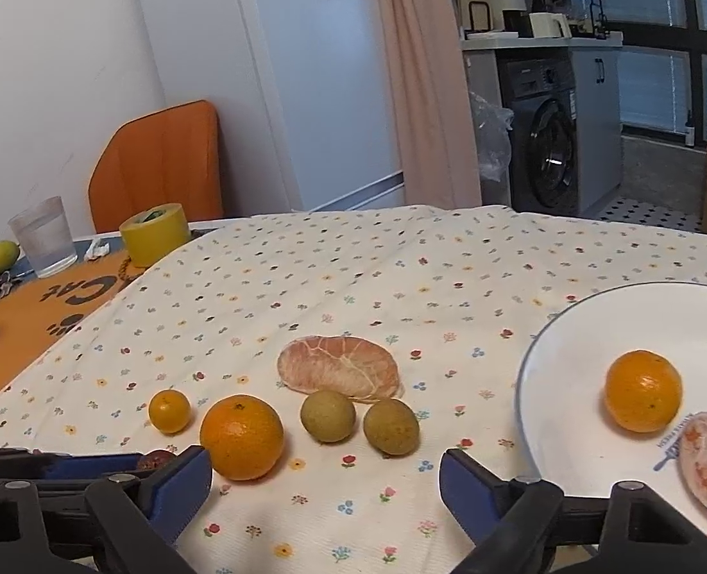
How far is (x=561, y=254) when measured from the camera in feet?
1.219

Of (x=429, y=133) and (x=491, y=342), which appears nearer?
(x=491, y=342)

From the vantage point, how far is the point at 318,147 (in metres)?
1.027

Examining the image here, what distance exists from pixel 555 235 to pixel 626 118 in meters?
2.498

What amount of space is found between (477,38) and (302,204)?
85.9 cm

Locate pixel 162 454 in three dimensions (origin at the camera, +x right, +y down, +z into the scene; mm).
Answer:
(-93, 80, 210)

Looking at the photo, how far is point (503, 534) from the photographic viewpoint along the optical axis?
0.227 feet

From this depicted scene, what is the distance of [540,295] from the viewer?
0.316 meters

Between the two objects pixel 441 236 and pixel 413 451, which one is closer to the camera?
pixel 413 451

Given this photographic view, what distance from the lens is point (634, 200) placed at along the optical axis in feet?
7.641

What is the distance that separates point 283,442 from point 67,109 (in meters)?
1.257

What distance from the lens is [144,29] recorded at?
1151 mm

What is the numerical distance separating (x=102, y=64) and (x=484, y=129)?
1123 millimetres

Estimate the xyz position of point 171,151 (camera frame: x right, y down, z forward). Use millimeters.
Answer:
(-441, -343, 1090)

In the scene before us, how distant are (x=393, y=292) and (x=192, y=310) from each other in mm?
169

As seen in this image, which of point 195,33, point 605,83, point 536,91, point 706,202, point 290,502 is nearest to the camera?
point 290,502

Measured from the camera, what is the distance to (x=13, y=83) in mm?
944

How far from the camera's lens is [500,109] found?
4.330ft

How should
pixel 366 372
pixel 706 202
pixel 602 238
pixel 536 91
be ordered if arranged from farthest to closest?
pixel 706 202 > pixel 536 91 > pixel 602 238 > pixel 366 372

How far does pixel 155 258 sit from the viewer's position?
51.0cm

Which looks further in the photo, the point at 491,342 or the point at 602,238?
the point at 602,238

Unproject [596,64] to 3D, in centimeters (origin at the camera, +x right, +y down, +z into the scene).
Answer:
(115.9, -108.8, 189.7)

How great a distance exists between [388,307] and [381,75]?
3.036 ft
